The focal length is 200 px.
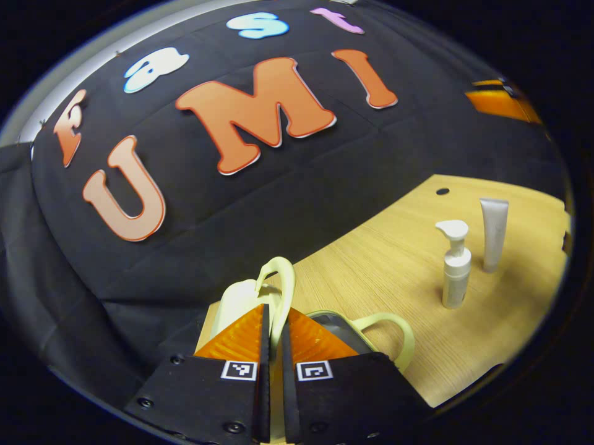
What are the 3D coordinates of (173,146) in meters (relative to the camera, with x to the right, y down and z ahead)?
(-0.365, -0.269, 0.473)

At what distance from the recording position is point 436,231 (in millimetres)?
491

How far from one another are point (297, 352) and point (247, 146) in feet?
1.917

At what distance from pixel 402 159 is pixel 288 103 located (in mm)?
523

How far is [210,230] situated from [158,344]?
0.718 m

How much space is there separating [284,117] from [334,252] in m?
0.538

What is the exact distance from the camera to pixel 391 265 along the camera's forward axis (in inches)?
19.29

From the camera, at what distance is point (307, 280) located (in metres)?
0.616

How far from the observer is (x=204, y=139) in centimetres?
49.4

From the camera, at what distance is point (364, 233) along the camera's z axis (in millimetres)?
702

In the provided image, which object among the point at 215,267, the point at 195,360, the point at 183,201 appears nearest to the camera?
the point at 195,360

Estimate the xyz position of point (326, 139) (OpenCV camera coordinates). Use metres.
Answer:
(0.104, -0.312, 0.600)

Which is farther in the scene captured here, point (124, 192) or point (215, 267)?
point (215, 267)

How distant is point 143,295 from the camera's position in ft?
2.039

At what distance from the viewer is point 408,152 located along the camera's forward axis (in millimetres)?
711

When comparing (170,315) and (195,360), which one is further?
(170,315)

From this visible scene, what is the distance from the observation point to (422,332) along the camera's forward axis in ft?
0.859

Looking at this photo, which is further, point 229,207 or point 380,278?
point 229,207

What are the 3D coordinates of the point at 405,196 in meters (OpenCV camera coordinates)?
(0.492, -0.131, 0.791)

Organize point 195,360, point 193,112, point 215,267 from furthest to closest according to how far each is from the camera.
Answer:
point 215,267 → point 193,112 → point 195,360

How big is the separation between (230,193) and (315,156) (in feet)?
1.004

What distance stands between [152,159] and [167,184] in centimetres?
11.1

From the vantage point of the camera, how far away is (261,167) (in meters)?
0.583
